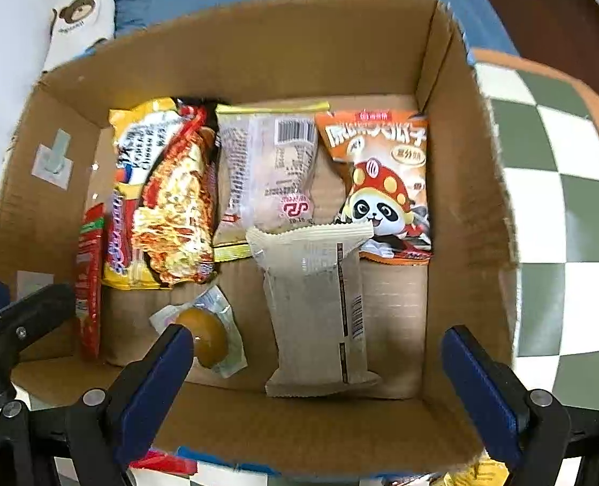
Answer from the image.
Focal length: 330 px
Operator: Could you estimate how far the cardboard box seen at (266, 48) is from the camera? Answer in mm.
Robot: 204
Operator: Estimate the distance from the camera to the spot at pixel (453, 370). Answer in mm.
Robot: 97
Operator: Please report the distance between the lens and the spot at pixel (321, 463). Answer in mm.
Robot: 123
